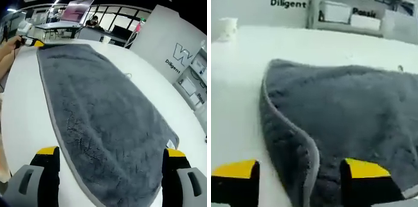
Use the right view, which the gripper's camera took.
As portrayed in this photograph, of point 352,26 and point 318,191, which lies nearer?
point 318,191

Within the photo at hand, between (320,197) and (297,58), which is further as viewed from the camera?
(297,58)

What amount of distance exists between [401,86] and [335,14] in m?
2.21

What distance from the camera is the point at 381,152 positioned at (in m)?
0.19

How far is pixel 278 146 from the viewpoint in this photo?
0.17m

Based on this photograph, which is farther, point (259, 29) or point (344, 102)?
point (259, 29)

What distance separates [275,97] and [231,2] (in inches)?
104.01

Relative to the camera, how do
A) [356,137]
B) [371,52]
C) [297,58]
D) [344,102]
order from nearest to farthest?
[356,137] < [344,102] < [297,58] < [371,52]

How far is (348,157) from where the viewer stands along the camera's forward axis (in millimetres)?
178

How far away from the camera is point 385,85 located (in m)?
0.36

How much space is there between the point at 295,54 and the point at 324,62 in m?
0.10

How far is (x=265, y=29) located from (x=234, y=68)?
24.82 inches

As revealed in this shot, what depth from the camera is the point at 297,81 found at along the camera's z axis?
1.027 ft

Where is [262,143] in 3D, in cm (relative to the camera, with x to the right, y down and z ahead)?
(-5.5, 4.4, 18.7)

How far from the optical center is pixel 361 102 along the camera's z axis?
0.28 m

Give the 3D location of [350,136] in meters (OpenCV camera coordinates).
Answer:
(0.042, 0.039, 0.207)

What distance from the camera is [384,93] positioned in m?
0.32

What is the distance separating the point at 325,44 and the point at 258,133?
55.8cm

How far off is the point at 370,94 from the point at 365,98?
24 millimetres

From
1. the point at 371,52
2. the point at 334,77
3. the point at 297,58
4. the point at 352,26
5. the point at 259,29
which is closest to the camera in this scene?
the point at 334,77

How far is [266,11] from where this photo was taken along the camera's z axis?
2.37 m

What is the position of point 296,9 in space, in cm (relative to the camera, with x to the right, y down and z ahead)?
(-26.1, -139.8, 245.0)

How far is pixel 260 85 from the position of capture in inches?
12.07
